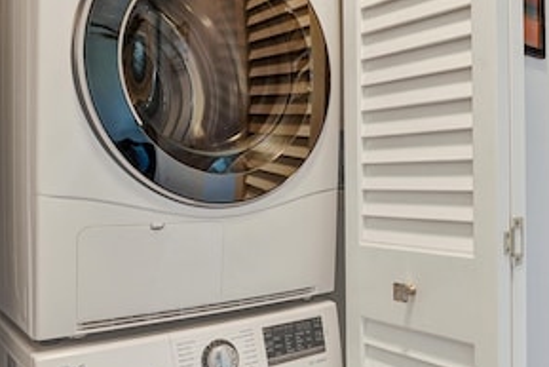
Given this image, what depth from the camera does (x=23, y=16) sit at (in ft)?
3.27

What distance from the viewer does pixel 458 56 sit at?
92cm

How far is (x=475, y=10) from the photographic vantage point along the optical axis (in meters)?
0.88

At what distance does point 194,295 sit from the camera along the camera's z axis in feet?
3.56

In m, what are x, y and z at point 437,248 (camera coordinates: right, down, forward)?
(0.29, 0.11, 0.97)

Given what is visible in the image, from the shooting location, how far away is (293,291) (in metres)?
1.20

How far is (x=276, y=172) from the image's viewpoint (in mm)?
1146

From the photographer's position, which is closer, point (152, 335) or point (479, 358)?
point (479, 358)

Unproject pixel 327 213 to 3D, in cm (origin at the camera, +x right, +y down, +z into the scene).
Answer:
(12, 7, 122)

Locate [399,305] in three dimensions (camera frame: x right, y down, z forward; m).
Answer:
(0.24, 0.23, 1.04)

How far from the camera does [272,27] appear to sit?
1.16 m

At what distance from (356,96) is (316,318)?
1.52ft

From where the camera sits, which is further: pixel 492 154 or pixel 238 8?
pixel 238 8

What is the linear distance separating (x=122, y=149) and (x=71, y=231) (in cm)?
15

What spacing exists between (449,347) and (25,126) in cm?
78

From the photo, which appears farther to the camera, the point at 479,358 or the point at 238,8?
the point at 238,8

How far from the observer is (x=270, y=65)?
1170mm

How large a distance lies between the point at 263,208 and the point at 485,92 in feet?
1.58

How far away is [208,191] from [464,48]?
1.69 ft

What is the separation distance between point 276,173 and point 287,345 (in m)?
0.34

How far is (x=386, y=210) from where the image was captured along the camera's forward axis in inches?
42.4
